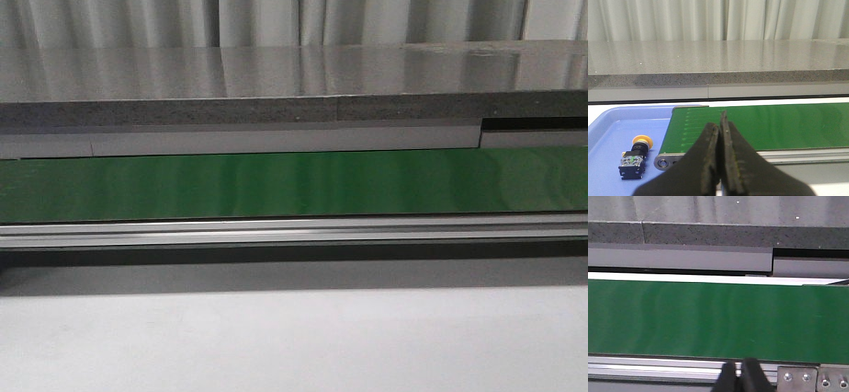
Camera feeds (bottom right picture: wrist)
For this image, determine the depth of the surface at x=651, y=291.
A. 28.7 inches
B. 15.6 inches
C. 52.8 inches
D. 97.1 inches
B.
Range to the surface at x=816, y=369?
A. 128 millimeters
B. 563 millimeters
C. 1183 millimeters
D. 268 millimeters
D.
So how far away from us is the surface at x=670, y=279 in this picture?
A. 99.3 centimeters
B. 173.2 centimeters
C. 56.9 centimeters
C.
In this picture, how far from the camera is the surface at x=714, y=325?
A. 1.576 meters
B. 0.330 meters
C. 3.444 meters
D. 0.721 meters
B.
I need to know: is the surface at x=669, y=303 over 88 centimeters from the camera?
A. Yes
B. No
B.
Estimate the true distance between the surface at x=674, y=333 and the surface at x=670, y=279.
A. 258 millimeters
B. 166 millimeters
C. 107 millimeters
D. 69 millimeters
A.
